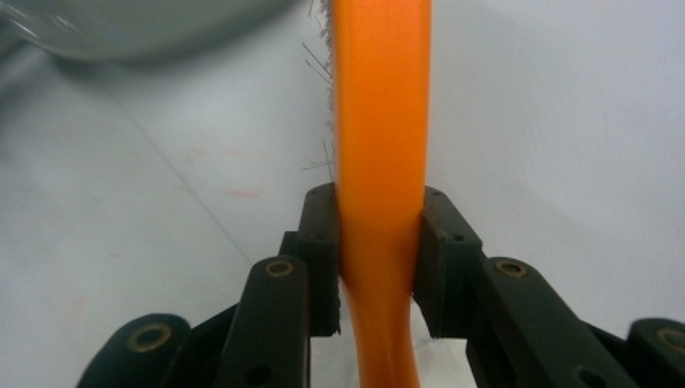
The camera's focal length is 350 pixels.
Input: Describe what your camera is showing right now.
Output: Two dark gripper fingers are closed around an orange brush with thin bristles along its left side, above a pale surface with part of a grey rounded object at the top left.
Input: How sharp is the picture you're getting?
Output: Somewhat soft and grainy, with blur at the top left
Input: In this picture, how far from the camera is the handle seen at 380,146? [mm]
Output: 84 millimeters
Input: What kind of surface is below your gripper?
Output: It is a pale, whitish flat surface with a thin line and a few faint reddish marks.
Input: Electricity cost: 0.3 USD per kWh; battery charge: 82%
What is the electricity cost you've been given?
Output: 0.3 USD per kWh
